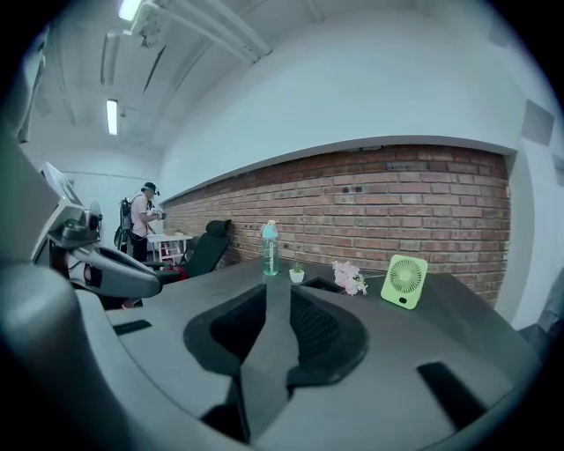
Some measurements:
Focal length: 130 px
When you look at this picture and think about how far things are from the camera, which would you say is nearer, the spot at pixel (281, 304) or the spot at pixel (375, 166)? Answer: the spot at pixel (281, 304)
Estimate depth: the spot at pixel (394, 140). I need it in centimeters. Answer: approximately 47.4 centimetres
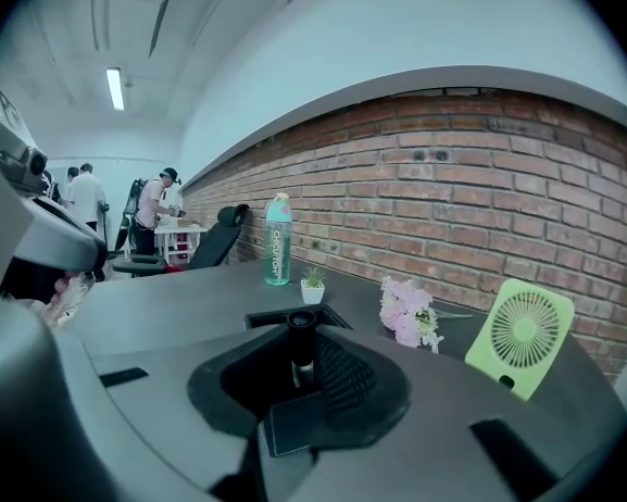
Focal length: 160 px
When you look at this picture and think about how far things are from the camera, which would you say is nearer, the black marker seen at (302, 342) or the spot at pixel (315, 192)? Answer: the black marker seen at (302, 342)
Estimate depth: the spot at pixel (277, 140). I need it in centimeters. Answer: approximately 85.0 centimetres
